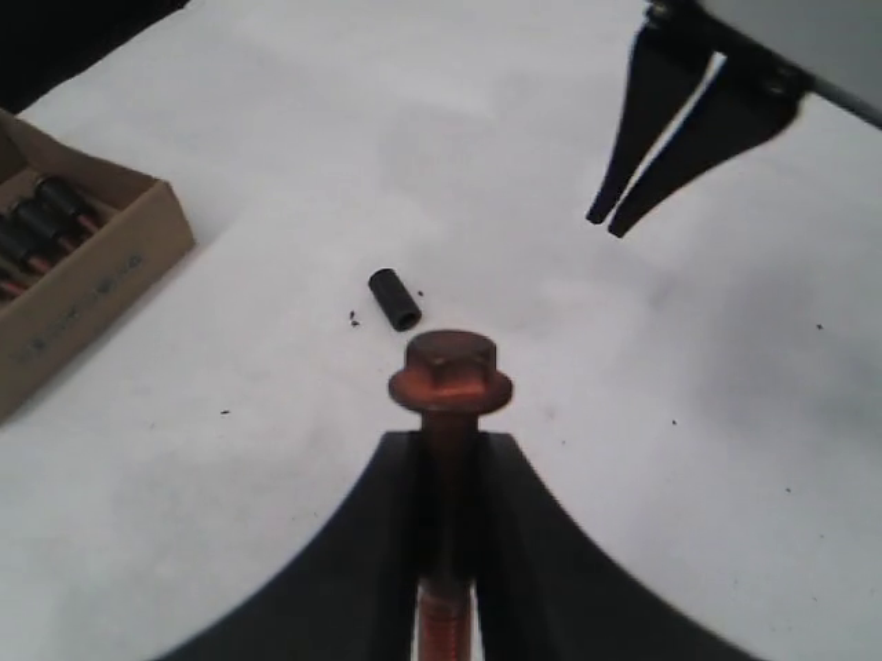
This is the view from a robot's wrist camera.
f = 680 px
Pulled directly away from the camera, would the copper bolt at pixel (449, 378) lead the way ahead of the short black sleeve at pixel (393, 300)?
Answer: no
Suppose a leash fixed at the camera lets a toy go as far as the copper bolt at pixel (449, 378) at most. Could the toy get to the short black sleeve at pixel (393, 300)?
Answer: no
